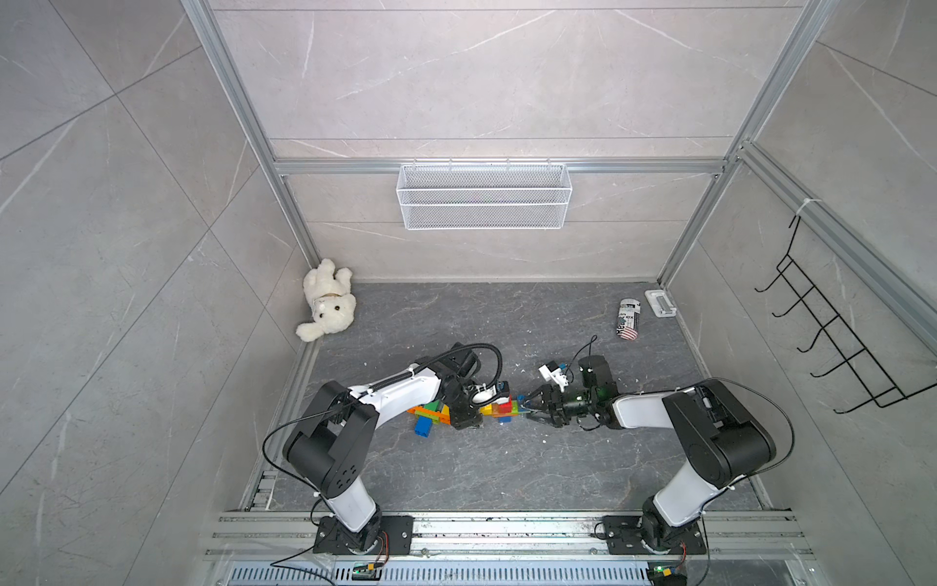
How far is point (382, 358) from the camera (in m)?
1.042
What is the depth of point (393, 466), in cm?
84.7
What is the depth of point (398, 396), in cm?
55.6
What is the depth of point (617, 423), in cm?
70.3
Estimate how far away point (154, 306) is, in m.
0.620
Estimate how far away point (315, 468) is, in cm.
46.3
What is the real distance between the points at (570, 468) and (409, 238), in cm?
80.9
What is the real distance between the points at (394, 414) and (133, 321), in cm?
45.7
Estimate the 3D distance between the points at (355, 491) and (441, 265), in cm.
80.0
